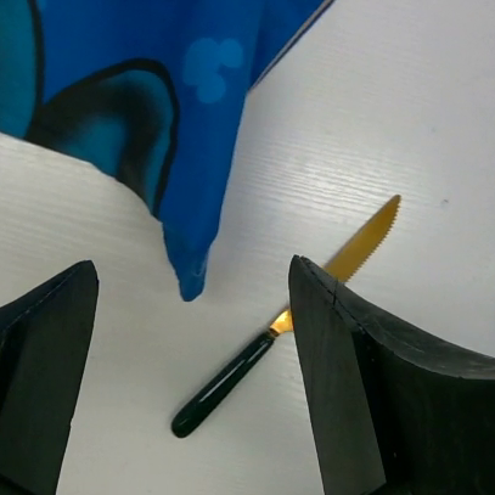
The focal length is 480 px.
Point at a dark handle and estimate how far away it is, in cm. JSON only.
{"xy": [219, 387], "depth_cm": 28.5}
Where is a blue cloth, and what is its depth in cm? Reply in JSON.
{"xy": [107, 39], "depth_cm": 29.4}
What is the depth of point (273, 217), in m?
0.293
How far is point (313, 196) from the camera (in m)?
0.293
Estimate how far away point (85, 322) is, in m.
0.135
